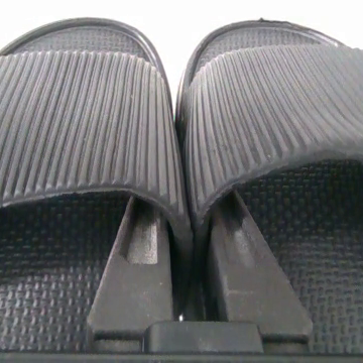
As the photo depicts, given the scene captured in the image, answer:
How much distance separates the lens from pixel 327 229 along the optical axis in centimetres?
10.7

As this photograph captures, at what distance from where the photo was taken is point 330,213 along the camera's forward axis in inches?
4.29

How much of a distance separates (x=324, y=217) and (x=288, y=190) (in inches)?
0.55

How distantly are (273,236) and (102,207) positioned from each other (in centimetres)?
5.4

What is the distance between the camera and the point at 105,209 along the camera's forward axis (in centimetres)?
10.3

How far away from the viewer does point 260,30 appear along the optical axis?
142 millimetres

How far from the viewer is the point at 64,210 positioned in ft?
0.33

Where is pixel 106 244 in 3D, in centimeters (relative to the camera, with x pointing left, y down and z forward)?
(2.3, 1.9, 9.8)

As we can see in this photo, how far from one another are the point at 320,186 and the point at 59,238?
0.09m

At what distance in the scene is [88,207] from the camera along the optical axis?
10.2 centimetres

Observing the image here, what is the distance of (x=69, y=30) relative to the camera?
12.9 cm

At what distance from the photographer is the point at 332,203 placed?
4.34 inches

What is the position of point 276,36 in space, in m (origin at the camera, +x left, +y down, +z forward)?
(-0.039, -0.060, 0.139)

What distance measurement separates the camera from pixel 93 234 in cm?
9.9

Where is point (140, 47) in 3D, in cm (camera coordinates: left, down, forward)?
(1.6, -5.2, 12.5)
